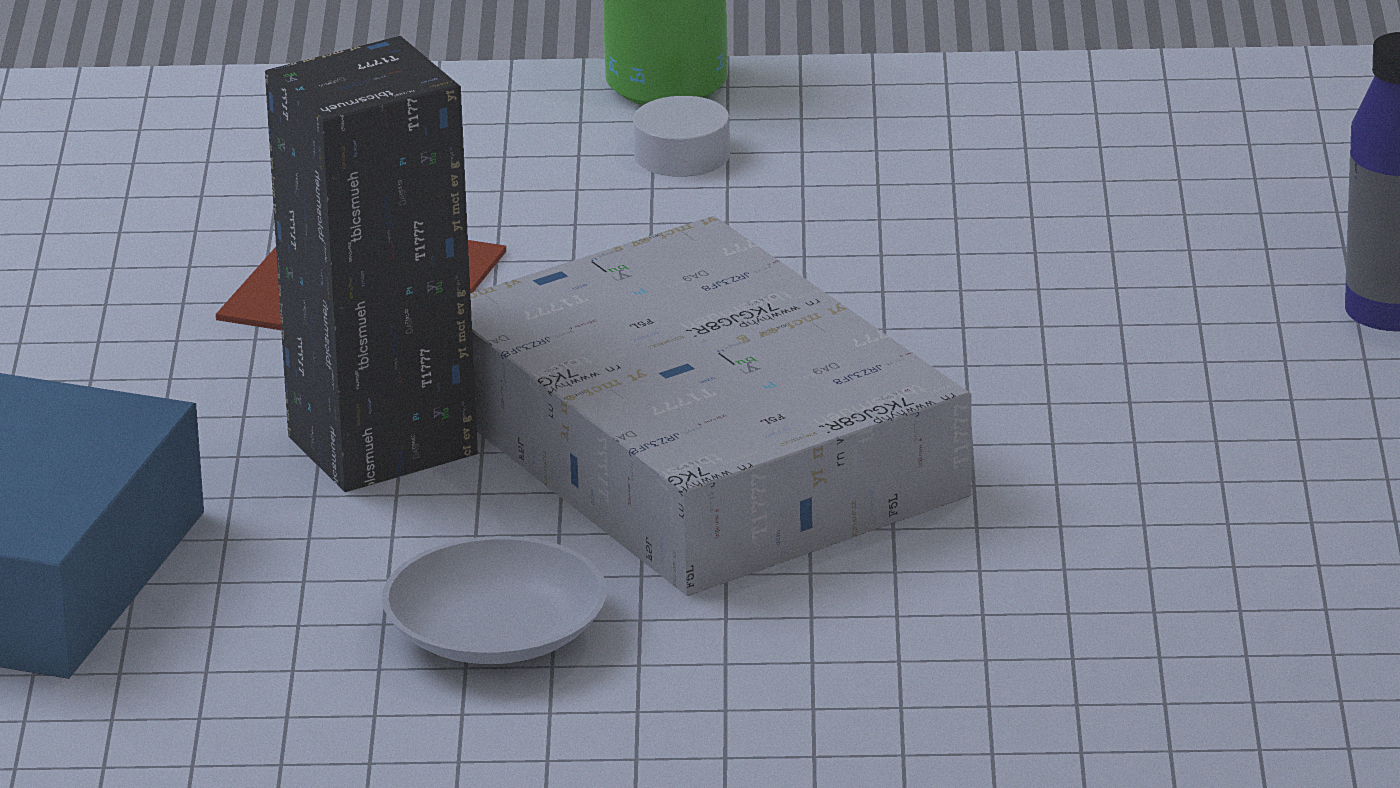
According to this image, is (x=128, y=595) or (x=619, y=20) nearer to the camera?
(x=128, y=595)

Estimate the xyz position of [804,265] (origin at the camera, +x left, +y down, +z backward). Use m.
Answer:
(-0.051, -0.063, -2.906)

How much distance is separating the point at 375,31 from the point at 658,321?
2439 mm

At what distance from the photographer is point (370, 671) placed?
258.8cm

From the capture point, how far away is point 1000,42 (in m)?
5.108

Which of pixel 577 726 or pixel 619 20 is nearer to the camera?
pixel 577 726

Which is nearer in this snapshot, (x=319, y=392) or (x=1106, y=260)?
(x=319, y=392)

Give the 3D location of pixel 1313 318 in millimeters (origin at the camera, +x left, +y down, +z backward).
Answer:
(-293, -36, -2847)

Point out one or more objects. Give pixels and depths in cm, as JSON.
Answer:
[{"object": "bowl", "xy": [494, 598], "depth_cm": 263.1}, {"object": "cylinder", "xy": [681, 136], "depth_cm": 298.2}]

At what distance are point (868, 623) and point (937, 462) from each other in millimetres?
107

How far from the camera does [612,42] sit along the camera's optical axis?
120.12 inches

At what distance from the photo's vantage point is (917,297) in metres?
2.875

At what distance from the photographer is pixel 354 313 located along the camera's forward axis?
2.682 meters

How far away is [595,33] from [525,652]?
2.610 metres

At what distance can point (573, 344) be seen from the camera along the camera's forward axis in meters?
2.728

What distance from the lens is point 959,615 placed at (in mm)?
2618

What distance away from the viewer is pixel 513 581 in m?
2.639

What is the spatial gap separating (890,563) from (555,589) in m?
0.151
